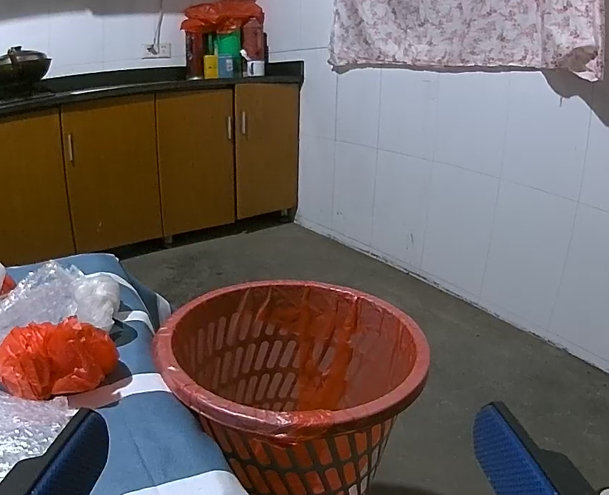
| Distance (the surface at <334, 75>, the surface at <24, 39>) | 158 cm |
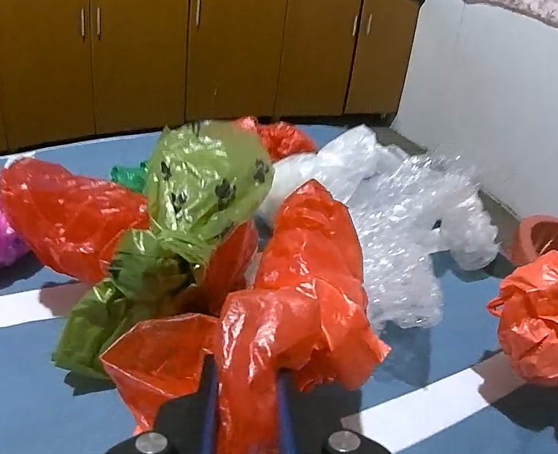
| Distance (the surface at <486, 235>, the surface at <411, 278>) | 11 cm |
